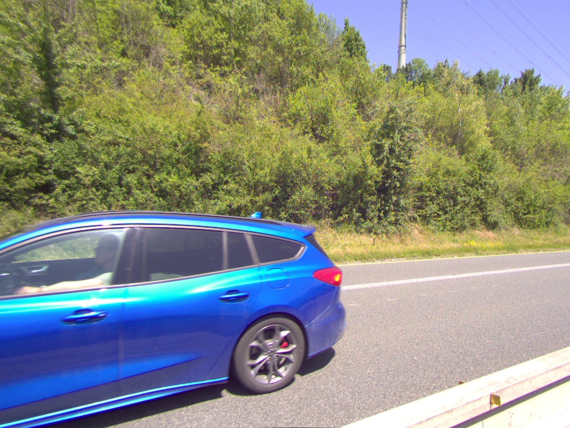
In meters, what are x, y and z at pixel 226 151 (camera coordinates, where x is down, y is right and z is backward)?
(-2.37, -2.29, -13.88)

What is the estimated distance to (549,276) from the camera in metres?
8.48

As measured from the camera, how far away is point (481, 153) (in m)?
19.6

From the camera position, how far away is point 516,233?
20.3 metres

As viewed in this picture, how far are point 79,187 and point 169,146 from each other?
299cm

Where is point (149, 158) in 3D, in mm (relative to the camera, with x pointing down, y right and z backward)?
(-1776, -4494, -11891)

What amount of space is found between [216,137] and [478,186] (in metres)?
15.0

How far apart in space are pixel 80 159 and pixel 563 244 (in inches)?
892

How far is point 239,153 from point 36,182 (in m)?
6.22

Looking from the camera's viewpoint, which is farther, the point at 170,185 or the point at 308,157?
the point at 308,157

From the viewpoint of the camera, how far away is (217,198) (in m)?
12.9

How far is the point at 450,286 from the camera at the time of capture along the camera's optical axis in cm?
728

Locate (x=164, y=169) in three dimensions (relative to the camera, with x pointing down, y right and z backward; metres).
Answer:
(-1.43, -4.01, -11.92)

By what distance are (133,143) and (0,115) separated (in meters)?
4.42

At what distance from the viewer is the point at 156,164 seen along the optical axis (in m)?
12.0

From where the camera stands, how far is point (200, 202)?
40.7 feet

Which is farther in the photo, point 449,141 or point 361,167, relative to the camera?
point 449,141

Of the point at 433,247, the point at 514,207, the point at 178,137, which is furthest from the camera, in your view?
the point at 514,207

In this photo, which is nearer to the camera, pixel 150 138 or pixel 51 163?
pixel 51 163

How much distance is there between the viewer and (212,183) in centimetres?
1337

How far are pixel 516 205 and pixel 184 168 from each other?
20630 millimetres

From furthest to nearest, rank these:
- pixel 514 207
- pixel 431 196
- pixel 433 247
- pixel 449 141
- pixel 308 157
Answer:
pixel 449 141
pixel 514 207
pixel 431 196
pixel 308 157
pixel 433 247

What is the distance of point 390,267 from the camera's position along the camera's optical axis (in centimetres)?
363
